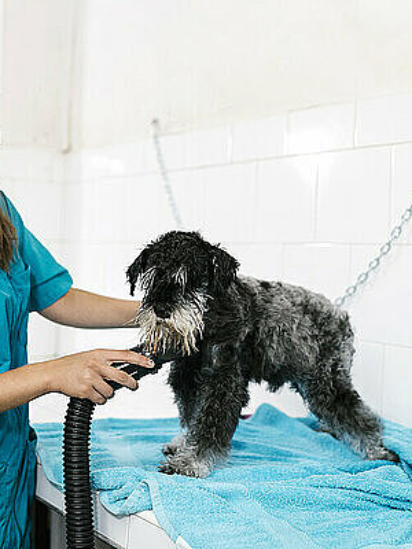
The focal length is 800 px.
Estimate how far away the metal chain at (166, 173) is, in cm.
210.7
